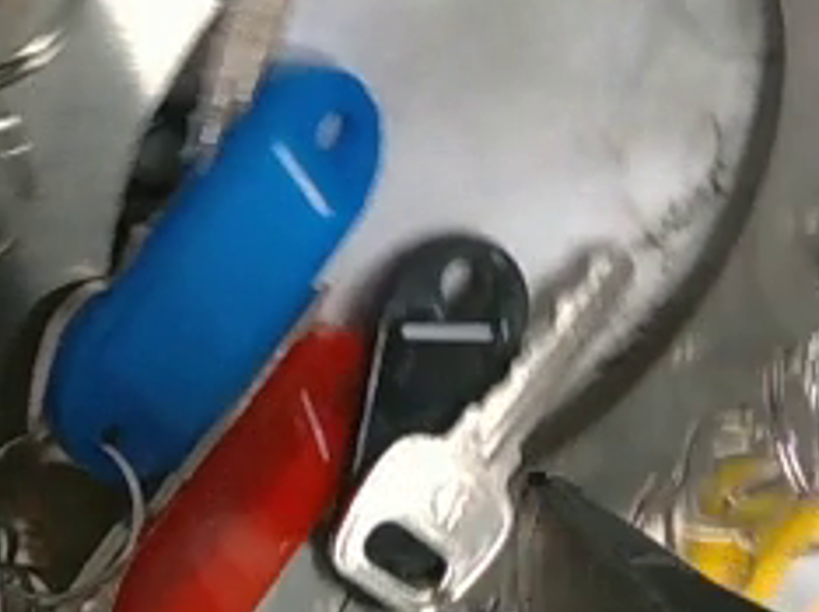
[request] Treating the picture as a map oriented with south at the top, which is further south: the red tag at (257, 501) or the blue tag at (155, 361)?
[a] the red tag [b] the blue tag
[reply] b
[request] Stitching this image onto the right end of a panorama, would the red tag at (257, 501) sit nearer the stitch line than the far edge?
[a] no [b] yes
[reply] b
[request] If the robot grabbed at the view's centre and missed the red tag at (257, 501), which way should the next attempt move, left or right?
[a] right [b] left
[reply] b
